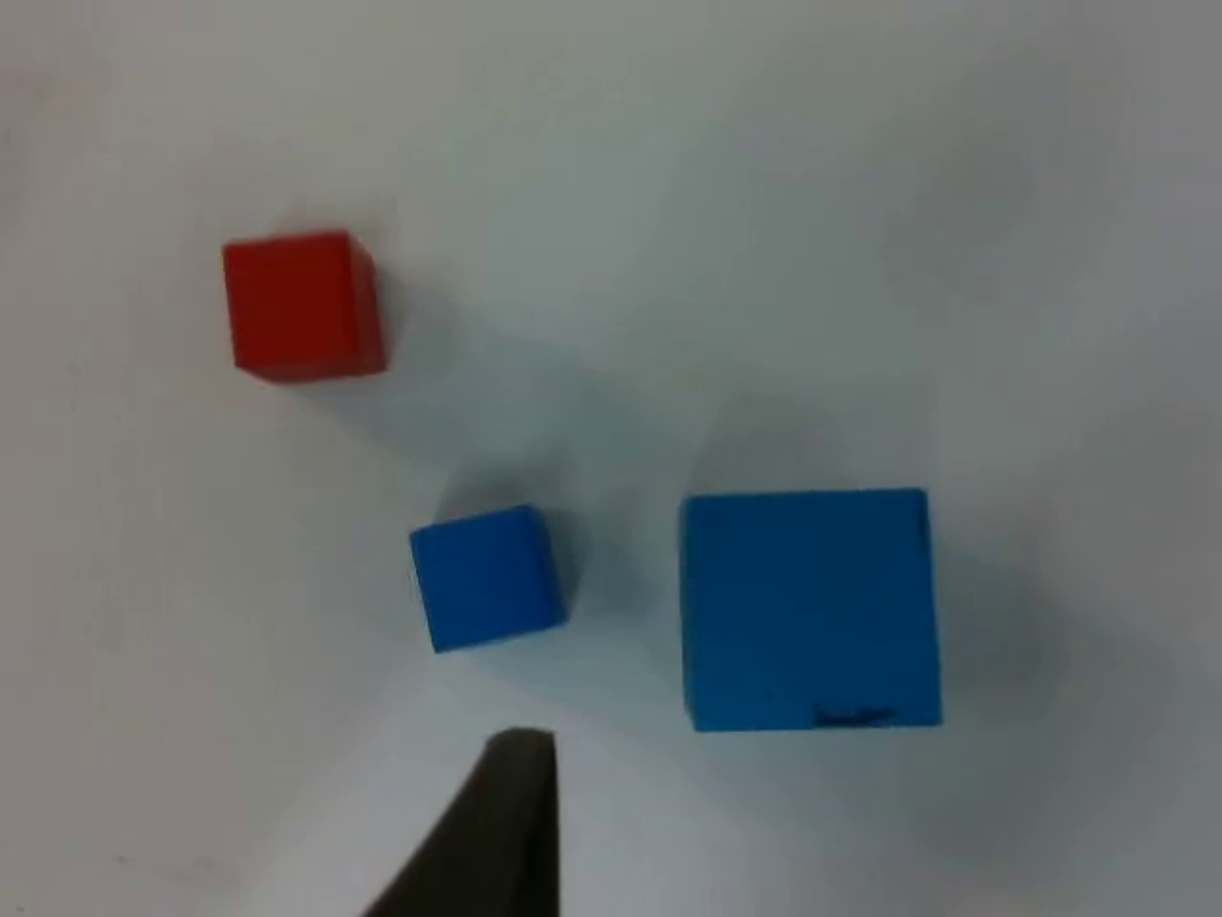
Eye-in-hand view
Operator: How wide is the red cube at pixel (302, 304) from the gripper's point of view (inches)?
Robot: 1.5 inches
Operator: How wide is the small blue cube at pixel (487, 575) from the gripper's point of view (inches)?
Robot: 1.2 inches
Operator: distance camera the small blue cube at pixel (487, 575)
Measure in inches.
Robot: 10.3 inches
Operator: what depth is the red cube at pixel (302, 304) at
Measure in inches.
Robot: 10.6 inches
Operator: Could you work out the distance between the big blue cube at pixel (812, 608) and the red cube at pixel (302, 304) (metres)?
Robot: 0.134 metres
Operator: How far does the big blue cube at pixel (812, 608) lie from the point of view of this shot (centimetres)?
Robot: 23.8 centimetres
